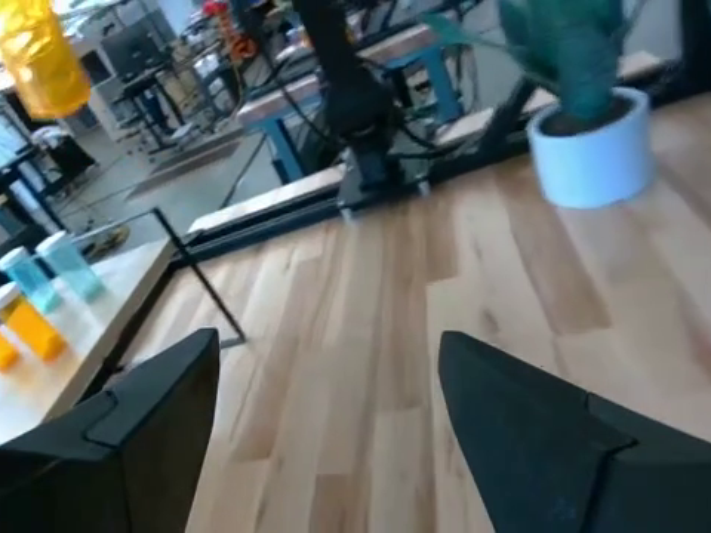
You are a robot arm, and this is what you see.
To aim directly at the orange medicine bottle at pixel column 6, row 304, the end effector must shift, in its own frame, down.
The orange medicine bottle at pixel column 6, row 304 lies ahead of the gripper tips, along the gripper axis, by 0.229 metres.
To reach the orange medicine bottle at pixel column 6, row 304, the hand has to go left.
